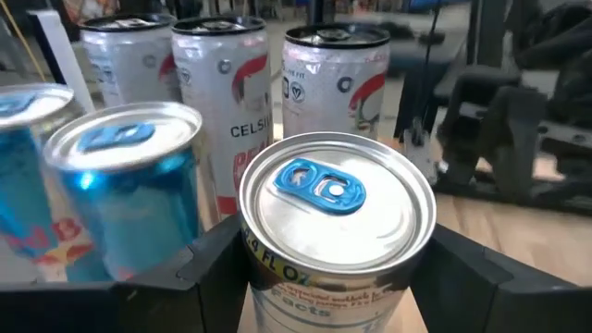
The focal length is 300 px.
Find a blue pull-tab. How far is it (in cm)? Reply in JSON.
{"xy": [327, 188], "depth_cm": 8.0}
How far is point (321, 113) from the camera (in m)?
0.151
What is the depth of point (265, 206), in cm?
7.7
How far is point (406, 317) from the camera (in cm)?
33.8
